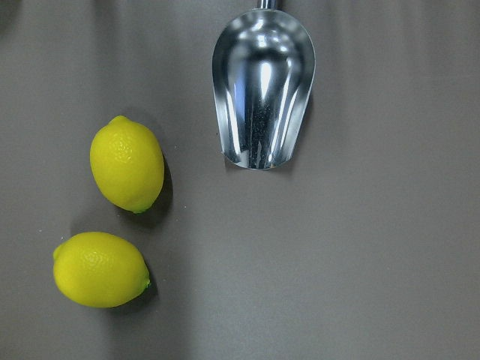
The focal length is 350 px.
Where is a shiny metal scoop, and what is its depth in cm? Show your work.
Location: (264, 54)
Edge pixels: (214, 85), (310, 85)
Size in the image = 310 - 214 = 96 px
Actual size ≈ 9.4 cm
Distance from the camera = focal length × actual size / size in the image = 350 × 9.4 / 96 = 34.3 cm
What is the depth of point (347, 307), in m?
0.367
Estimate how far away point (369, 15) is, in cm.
36.4
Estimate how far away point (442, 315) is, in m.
0.365
